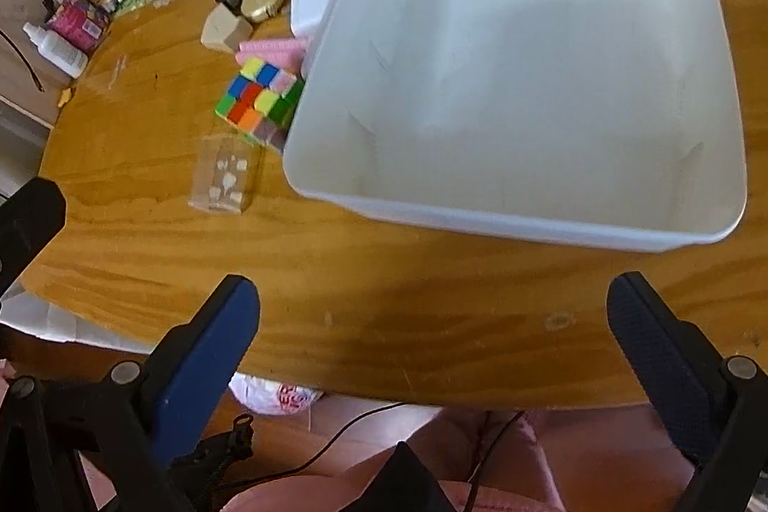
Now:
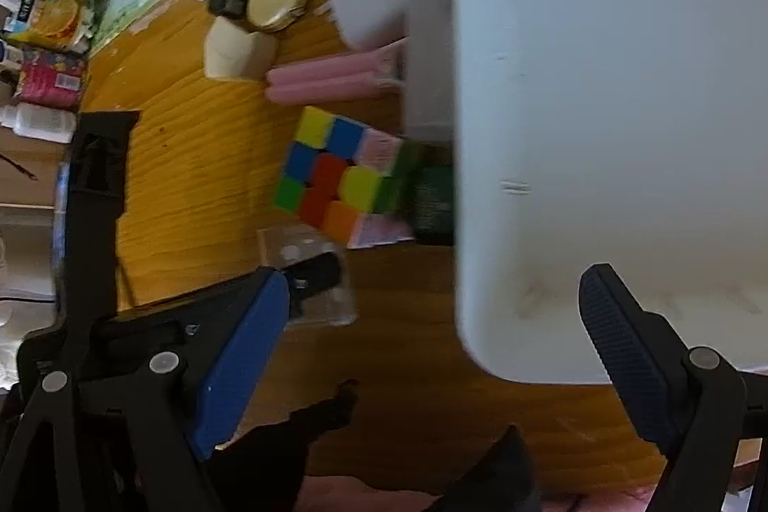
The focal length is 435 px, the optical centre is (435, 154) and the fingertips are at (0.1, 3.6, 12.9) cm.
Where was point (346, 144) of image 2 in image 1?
[266, 78]
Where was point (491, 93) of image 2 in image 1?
[350, 56]
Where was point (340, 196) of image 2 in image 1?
[253, 106]
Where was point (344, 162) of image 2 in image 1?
[262, 87]
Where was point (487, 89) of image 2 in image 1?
[346, 51]
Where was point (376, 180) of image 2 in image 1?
[276, 98]
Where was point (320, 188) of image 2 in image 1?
[244, 101]
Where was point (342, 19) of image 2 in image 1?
[293, 18]
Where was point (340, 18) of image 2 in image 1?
[293, 17]
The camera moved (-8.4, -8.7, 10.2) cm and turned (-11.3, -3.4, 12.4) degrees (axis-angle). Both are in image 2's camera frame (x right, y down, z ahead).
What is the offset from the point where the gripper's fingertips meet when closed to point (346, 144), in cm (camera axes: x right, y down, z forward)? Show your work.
Same point in image 1: (266, 78)
Lens distortion: small
Without the rotation = (266, 78) rotated by (11.3, 3.4, -12.4) degrees = (266, 26)
Parallax in y = 26 - 144 = -118 px
Pixels from centre = 26 - 154 = -128 px
Depth = (focal length · move down - pixels from centre · move ahead) / parallax = (435 · (-8.7) - (-128) · 10.2) / (-118) = (-3784.5 - (-1305.6)) / (-118) = -2478.9 / (-118) = 21.0 cm
Right of the camera = (x - centre x) · depth / focal length = (346 - 435) · 21.0 / 435 = -4.3 cm
Down from the camera = (y - centre y) · depth / focal length = (144 - 154) · 21.0 / 435 = -0.5 cm
From the fingertips = (right, down, depth) - fingertips = (-4.3, -0.5, 21.0) - (0.1, 3.6, 12.9) = (-4.4, -4.1, 8.1) cm
Would closing now pinch that exact spot? no
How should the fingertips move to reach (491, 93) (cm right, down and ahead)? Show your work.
Same point in image 1: (350, 56)
Lens distortion: small
Without the rotation = (350, 56) rotated by (11.3, 3.4, -12.4) degrees = (342, -18)
Parallax in x = 342 - 491 = -149 px
Pixels from centre = 342 - 435 = -93 px
Depth = (focal length · move right - pixels from centre · move ahead) / parallax = (435 · (-8.4) - (-93) · 10.2) / (-149) = (-3654 - (-948.6)) / (-149) = -2705.4 / (-149) = 18.2 cm
Right of the camera = (x - centre x) · depth / focal length = (491 - 435) · 18.2 / 435 = 2.3 cm
Down from the camera = (y - centre y) · depth / focal length = (93 - 154) · 18.2 / 435 = -2.6 cm
From the fingertips = (right, down, depth) - fingertips = (2.3, -2.6, 18.2) - (0.1, 3.6, 12.9) = (2.2, -6.2, 5.3) cm
Would closing now pinch that exact spot? no
